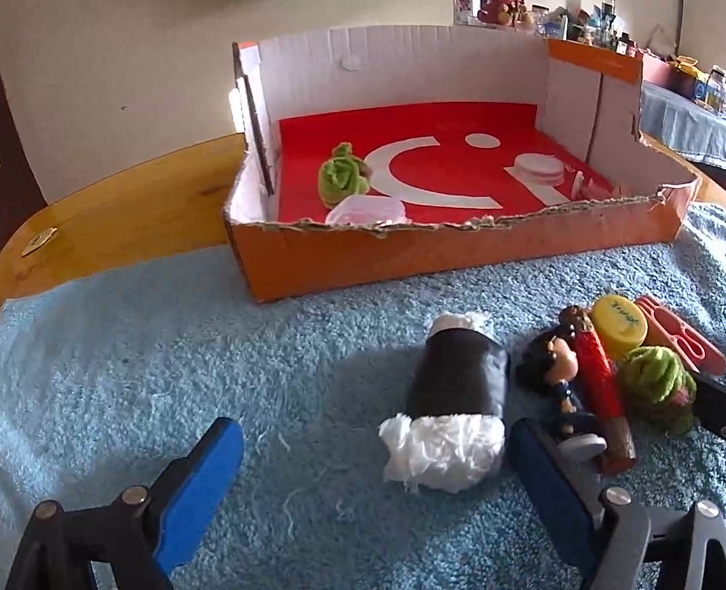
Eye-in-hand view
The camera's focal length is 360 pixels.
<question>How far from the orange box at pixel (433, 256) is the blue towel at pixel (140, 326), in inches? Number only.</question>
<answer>6.0</answer>
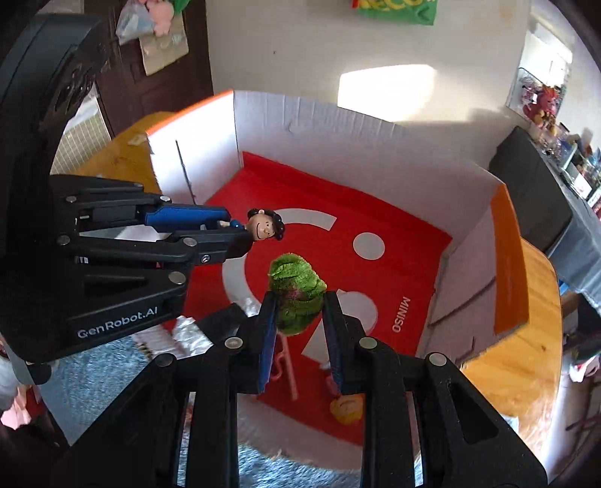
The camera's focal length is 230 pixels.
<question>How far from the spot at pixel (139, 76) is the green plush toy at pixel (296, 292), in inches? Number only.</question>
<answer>57.6</answer>
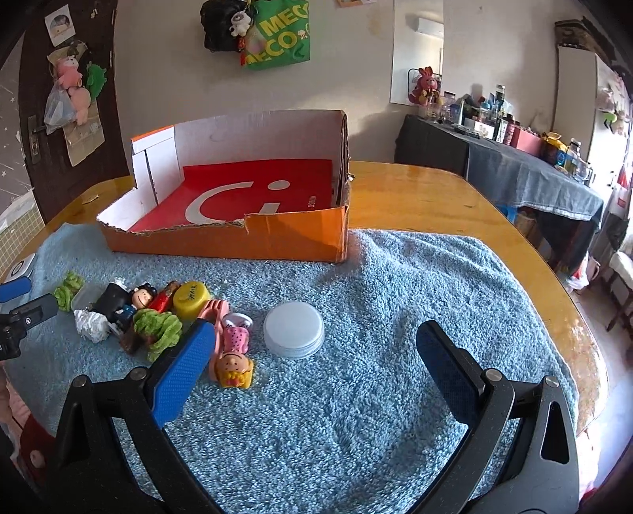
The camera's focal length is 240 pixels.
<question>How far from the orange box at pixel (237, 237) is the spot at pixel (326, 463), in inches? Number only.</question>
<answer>6.6</answer>
